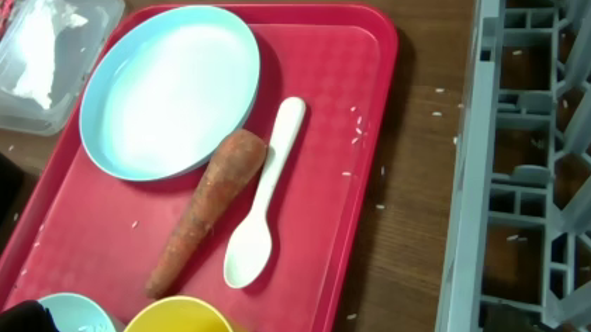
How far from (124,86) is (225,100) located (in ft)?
0.388

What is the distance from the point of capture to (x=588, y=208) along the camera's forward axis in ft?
0.783

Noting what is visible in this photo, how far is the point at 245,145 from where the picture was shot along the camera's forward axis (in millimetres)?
341

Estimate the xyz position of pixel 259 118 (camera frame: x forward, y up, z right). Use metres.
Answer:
(0.386, 0.040, -0.031)

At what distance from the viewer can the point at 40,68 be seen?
0.423 meters

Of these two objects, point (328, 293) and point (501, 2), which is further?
point (328, 293)

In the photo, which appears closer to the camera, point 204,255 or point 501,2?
point 501,2

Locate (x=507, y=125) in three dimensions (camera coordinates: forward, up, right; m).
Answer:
(0.320, 0.028, 0.144)

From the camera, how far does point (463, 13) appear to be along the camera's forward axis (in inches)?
14.79

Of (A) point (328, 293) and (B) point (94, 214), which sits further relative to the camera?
(B) point (94, 214)

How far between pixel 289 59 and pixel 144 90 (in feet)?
0.481

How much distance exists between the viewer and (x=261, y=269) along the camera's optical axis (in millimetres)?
324

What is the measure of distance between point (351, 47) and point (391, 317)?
218 millimetres

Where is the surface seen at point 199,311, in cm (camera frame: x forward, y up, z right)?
(26.3, -8.5, -5.6)

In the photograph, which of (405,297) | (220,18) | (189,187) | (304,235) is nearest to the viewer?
(405,297)

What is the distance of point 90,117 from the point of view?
1.390ft

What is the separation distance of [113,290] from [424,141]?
0.268m

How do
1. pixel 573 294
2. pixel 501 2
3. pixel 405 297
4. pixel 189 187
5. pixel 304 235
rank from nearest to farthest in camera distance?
pixel 573 294 → pixel 501 2 → pixel 405 297 → pixel 304 235 → pixel 189 187

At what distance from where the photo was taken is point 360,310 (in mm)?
304

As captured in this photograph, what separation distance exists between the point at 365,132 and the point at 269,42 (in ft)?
0.436

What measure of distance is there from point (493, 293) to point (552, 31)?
0.610ft

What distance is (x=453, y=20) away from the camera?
376 millimetres

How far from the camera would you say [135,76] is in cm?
44.4
